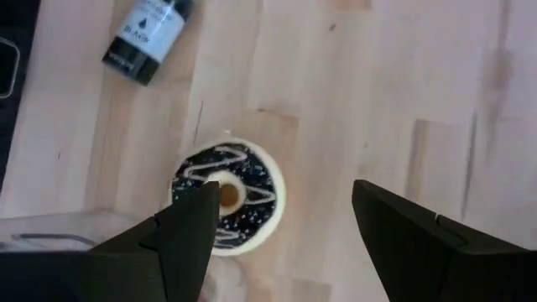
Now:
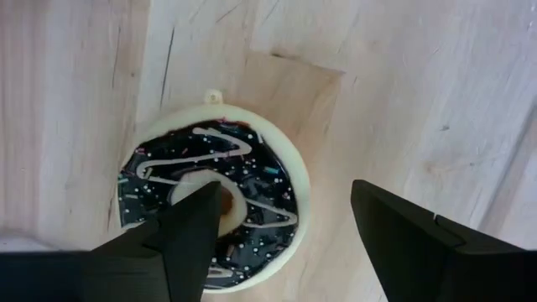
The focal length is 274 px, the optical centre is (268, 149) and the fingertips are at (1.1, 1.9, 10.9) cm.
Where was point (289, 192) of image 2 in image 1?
[269, 180]
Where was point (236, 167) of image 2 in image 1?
[239, 167]
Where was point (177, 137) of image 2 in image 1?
[206, 152]
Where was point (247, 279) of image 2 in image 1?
[248, 239]
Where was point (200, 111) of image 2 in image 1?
[218, 140]
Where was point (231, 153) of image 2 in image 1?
[236, 159]
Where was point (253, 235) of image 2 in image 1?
[250, 209]
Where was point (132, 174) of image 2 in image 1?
[181, 175]
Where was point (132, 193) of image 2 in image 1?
[181, 186]
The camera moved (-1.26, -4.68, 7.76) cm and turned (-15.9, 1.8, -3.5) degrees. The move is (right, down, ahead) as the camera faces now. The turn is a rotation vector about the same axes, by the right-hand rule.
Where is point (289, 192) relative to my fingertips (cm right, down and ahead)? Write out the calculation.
Match in image 1: (269, 180)
Lens distortion: small
With the camera's turn undone = (269, 180) rotated by (15.9, -1.8, 3.5) degrees = (261, 103)
Shift in y = 103 - 192 = -89 px
Pixels from centre = 103 - 149 = -46 px
Depth = (focal length * move down - pixels from centre * move ahead) / shift = (274 * (-4.68) - (-46) * 7.76) / (-89) = (-1282.32 - (-356.96)) / (-89) = -925.36 / (-89) = 10.4 cm
Right of the camera = (x - centre x) * depth / focal length = (289 - 268) * 10.4 / 274 = 0.8 cm
Down from the camera = (y - centre y) * depth / focal length = (192 - 149) * 10.4 / 274 = 1.6 cm
Offset = (right, down, depth) - fingertips = (0.8, 1.6, 10.4) - (1.1, 1.9, 10.9) = (-0.3, -0.3, -0.5) cm
Is that point where the fingertips would close? yes
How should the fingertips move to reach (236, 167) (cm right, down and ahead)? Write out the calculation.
Match in image 1: (239, 167)
Lens distortion: small
With the camera's turn undone = (239, 167) rotated by (15.9, -1.8, 3.5) degrees = (231, 88)
Shift in y = 88 - 167 = -79 px
Pixels from centre = 88 - 149 = -61 px
Depth = (focal length * move down - pixels from centre * move ahead) / shift = (274 * (-4.68) - (-61) * 7.76) / (-79) = (-1282.32 - (-473.36)) / (-79) = -808.96 / (-79) = 10.2 cm
Right of the camera = (x - centre x) * depth / focal length = (236 - 268) * 10.2 / 274 = -1.2 cm
Down from the camera = (y - centre y) * depth / focal length = (167 - 149) * 10.2 / 274 = 0.7 cm
Offset = (right, down, depth) - fingertips = (-1.2, 0.7, 10.2) - (1.1, 1.9, 10.9) = (-2.3, -1.2, -0.7) cm
Is that point where the fingertips would close? maybe
